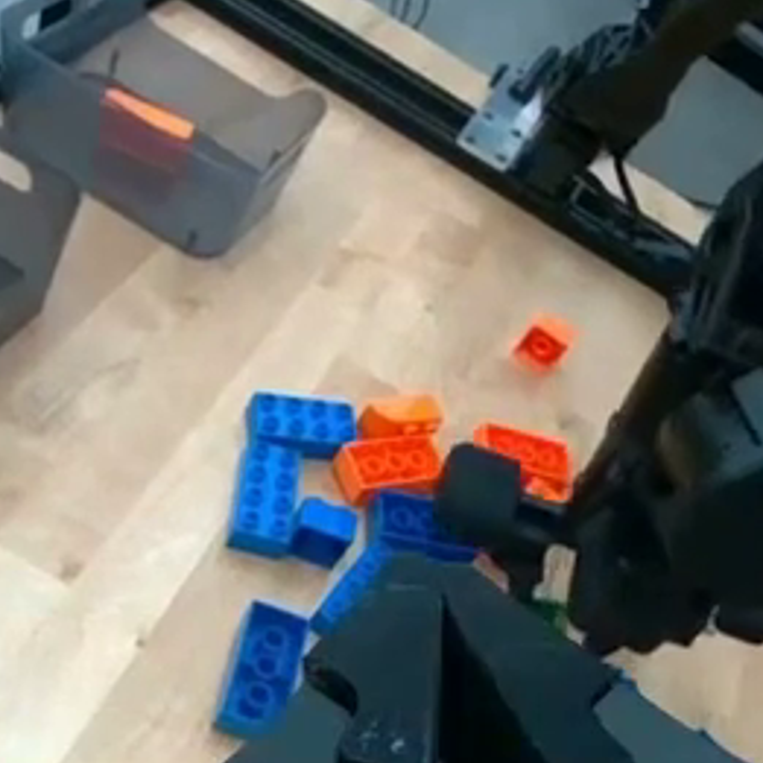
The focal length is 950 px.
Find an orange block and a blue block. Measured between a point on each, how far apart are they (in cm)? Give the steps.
Orange block: pixel (387, 460), depth ≈ 57.8 cm
Blue block: pixel (311, 425), depth ≈ 57.6 cm
Gap across the image ≈ 5.1 cm
Depth gap = 57.8 - 57.6 = 0.2 cm
Straight-line distance = √(gap across the image² + depth gap²) = √(5.1² + 0.2²) = 5.1 cm
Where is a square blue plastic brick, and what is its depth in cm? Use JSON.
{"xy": [270, 466], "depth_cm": 54.7}
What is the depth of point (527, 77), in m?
0.92
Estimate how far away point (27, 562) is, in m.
0.48
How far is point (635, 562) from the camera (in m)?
0.44
